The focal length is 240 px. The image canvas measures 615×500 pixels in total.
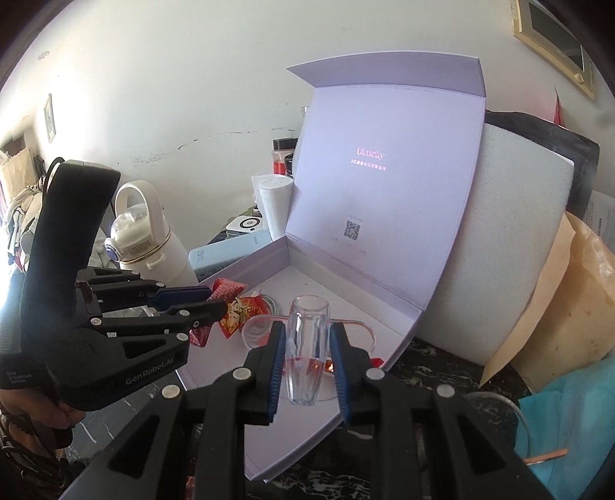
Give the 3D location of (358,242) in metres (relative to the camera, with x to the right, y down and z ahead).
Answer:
(0.059, -0.027, 0.260)

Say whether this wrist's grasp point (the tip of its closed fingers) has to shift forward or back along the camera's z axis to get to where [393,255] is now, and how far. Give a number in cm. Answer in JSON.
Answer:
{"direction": "forward", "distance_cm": 10.3}

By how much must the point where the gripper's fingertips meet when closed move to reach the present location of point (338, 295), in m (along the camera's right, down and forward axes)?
(0.043, 0.004, 0.188)

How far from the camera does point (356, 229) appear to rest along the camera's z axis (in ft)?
0.850

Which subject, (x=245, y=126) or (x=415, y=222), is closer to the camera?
(x=415, y=222)

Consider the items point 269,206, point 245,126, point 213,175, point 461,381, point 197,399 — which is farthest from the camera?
point 213,175

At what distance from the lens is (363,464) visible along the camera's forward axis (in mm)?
154

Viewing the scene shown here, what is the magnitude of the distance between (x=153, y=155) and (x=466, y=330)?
875 millimetres

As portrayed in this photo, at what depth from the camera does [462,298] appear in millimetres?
202

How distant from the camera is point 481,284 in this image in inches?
7.27

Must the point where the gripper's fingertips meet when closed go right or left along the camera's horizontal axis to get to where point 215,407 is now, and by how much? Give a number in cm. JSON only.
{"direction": "left", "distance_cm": 2.9}

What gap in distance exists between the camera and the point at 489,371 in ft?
0.598

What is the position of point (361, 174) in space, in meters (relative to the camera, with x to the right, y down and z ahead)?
(0.060, -0.100, 0.241)

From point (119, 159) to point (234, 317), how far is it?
90.5 cm

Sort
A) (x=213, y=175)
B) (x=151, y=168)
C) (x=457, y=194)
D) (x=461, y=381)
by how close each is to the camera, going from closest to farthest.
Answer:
(x=457, y=194), (x=461, y=381), (x=213, y=175), (x=151, y=168)

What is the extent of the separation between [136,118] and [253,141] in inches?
19.24

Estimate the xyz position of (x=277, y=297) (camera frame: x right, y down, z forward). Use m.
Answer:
(-0.039, 0.043, 0.325)

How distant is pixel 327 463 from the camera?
0.522 ft

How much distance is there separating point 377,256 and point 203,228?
2.022 feet

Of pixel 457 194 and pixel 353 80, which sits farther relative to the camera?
pixel 353 80

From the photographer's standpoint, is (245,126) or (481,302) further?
(245,126)

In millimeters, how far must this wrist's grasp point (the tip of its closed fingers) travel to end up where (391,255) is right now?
145

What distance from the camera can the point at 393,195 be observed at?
0.718 feet

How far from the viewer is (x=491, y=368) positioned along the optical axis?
0.602ft

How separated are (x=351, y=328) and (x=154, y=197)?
10.78 inches

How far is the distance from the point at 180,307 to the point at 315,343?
0.097 metres

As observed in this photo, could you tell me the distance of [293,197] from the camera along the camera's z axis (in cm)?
32.3
